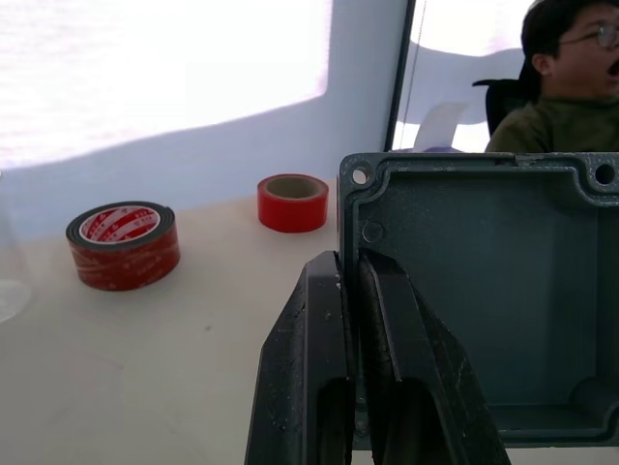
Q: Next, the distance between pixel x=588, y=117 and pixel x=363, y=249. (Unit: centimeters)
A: I'd say 100.7 centimeters.
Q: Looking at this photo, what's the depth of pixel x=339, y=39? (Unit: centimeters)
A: Around 86.9 centimeters.
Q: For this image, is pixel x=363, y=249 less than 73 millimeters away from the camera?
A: No.
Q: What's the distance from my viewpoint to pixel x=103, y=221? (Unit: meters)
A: Around 0.374 meters.
